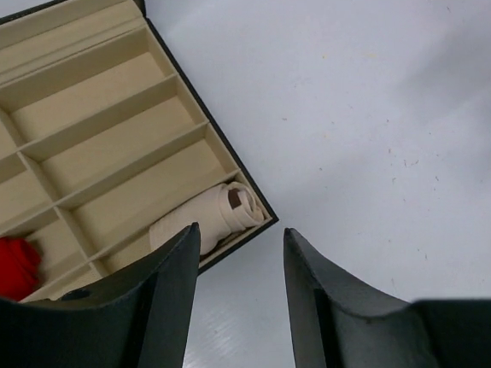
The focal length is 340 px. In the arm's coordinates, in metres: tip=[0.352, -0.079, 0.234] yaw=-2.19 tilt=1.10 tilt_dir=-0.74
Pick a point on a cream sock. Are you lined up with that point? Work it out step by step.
Cream sock: at (219, 218)
Spot straight below the gripper: (206, 248)
Offset right in the picture ≈ 0.009 m
Offset up in the picture ≈ 0.027 m
Picture right, in the arm's axes = (cos(yaw), sin(yaw)) = (cos(-2.19), sin(-2.19)) = (-0.580, -0.814)
Picture up, in the arm's axes = (-sin(yaw), cos(yaw)) = (0.814, -0.580)
Move = offset right * picture right + offset up * picture up = 0.009 * (-0.580, -0.814) + 0.027 * (0.814, -0.580) = (0.017, -0.023) m
New position = tip + move = (0.352, -0.079) + (0.017, -0.023) = (0.369, -0.102) m
Length of the move = sqrt(0.017^2 + (-0.023)^2) = 0.029 m
Lined up (within 0.02 m)? 0.029 >= 0.02, so no
